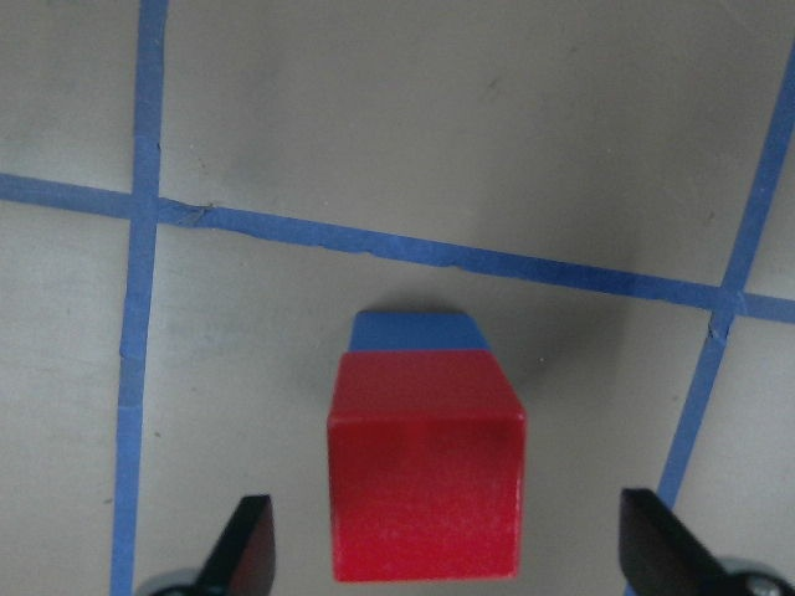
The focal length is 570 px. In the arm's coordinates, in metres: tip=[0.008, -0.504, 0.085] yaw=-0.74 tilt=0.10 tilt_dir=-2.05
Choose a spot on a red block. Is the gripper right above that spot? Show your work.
Red block: pixel (425, 466)
Spot straight below the gripper: (443, 509)
Gap right in the image ≈ -0.005 m
Gap up in the image ≈ 0.019 m
Image right, in the arm's axes = (cos(yaw), sin(yaw)) = (cos(-0.74), sin(-0.74)) = (0.738, -0.674)
Image up, in the arm's axes = (-sin(yaw), cos(yaw)) = (0.674, 0.738)
Move = gap right * image right + gap up * image up = -0.005 * (0.738, -0.674) + 0.019 * (0.674, 0.738) = (0.009, 0.017) m
Target = tip + move = (0.008, -0.504) + (0.009, 0.017) = (0.017, -0.487) m
Length of the move = sqrt(0.009^2 + 0.017^2) = 0.019 m
Lined up (within 0.02 m)? 0.019 < 0.02, so yes
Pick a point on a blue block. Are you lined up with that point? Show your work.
Blue block: pixel (415, 329)
Spot straight below the gripper: (443, 509)
Gap right in the image ≈ -0.003 m
Gap up in the image ≈ 0.036 m
Image right, in the arm's axes = (cos(yaw), sin(yaw)) = (cos(-0.74), sin(-0.74)) = (0.738, -0.674)
Image up, in the arm's axes = (-sin(yaw), cos(yaw)) = (0.674, 0.738)
Move = gap right * image right + gap up * image up = -0.003 * (0.738, -0.674) + 0.036 * (0.674, 0.738) = (0.022, 0.029) m
Target = tip + move = (0.008, -0.504) + (0.022, 0.029) = (0.030, -0.475) m
Length of the move = sqrt(0.022^2 + 0.029^2) = 0.036 m
Lined up (within 0.02 m)? 0.036 >= 0.02, so no
